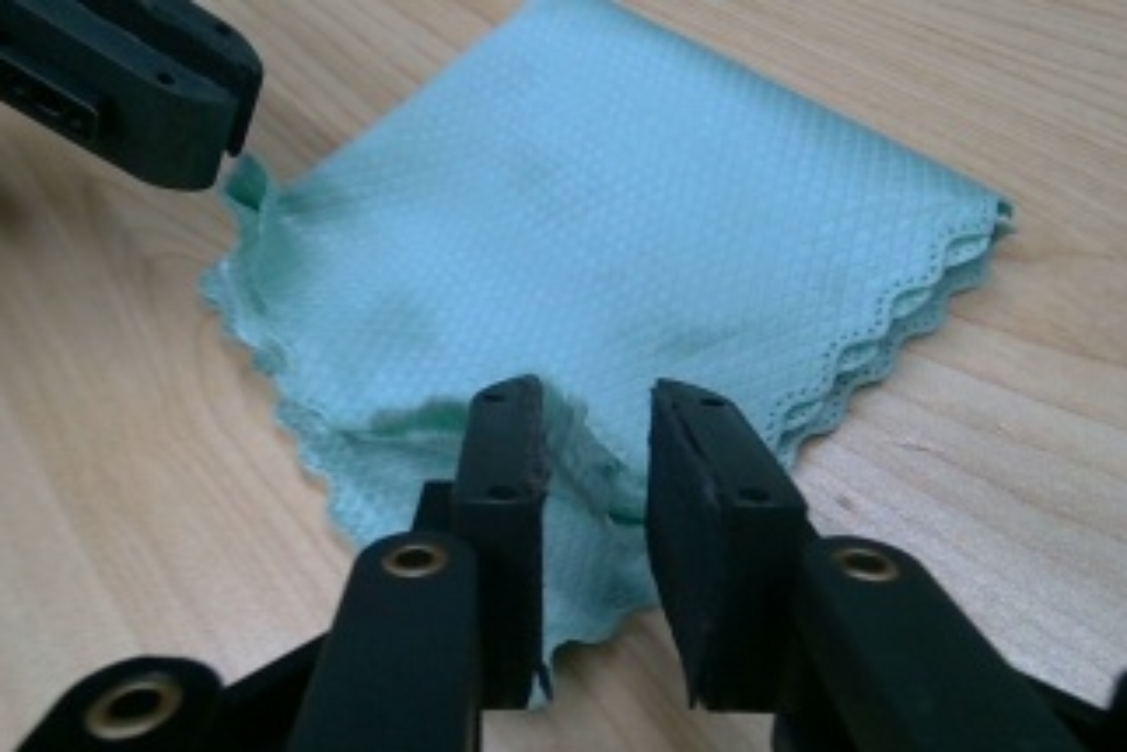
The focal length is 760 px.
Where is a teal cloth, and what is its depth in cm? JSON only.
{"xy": [610, 218], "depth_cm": 15.6}
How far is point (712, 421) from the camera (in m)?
0.087
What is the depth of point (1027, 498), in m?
0.120
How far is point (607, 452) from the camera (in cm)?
12.1
